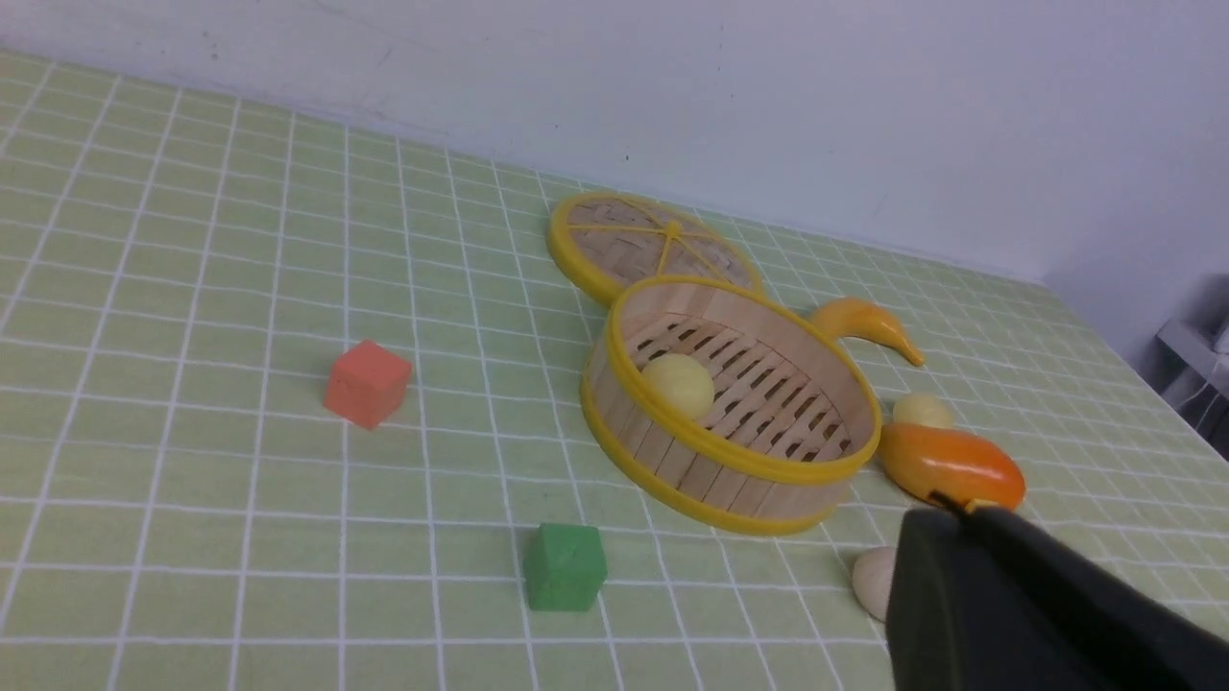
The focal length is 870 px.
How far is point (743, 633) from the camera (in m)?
0.532
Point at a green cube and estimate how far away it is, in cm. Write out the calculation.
Pixel: (565, 558)
Edge pixels: (564, 610), (566, 524)
Size in pixels = √((566 - 564)² + (610 - 524)²) = 86 px
Physical size ≈ 4.8 cm
Depth = focal length × physical size / size in pixels = 870 × 4.8 / 86 = 48.6 cm
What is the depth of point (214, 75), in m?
0.811
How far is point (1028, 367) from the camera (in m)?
1.031
